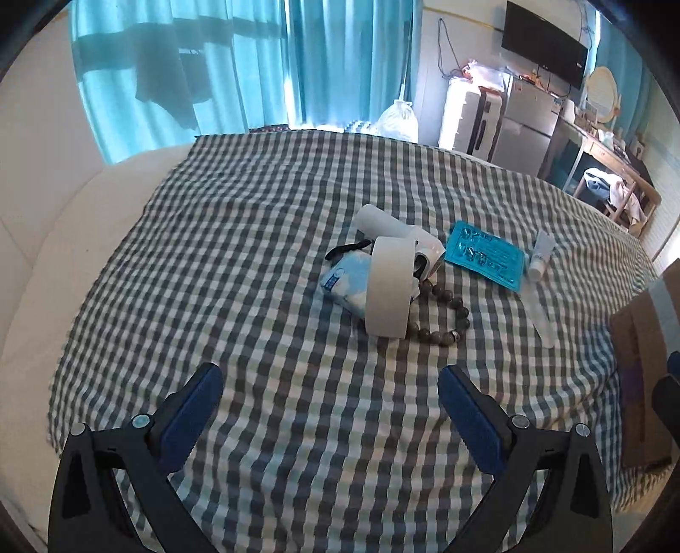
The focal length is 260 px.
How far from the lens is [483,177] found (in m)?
0.326

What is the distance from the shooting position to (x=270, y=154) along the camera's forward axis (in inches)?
14.44

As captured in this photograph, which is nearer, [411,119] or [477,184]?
[477,184]

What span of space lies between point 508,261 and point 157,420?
1.051 feet

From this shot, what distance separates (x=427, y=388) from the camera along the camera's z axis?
0.190 metres

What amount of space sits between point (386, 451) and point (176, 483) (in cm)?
16.9

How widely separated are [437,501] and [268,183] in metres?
0.397

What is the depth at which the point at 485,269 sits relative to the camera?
0.791 feet

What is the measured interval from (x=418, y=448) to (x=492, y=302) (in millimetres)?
159

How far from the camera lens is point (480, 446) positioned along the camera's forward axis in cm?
6.4

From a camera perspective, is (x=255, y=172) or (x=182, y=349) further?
(x=255, y=172)

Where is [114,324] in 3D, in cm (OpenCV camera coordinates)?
(-24.9, 3.8, 22.7)

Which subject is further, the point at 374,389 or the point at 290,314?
the point at 290,314

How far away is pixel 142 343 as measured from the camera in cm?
21.7

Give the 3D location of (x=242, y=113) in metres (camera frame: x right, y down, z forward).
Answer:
(-0.433, -0.884, 1.031)

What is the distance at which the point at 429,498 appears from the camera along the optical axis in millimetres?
140

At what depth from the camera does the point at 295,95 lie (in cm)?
156.5

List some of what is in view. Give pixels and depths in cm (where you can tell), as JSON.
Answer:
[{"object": "white tape roll", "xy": [391, 291], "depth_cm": 17.5}, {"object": "blue packet", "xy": [484, 255], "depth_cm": 25.0}, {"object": "checked cloth", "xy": [263, 238], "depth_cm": 27.8}, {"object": "light-blue tissue pack", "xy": [346, 278], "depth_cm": 22.2}, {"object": "dark bead bracelet", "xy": [443, 314]}, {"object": "small white tube", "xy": [540, 257], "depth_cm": 23.8}]
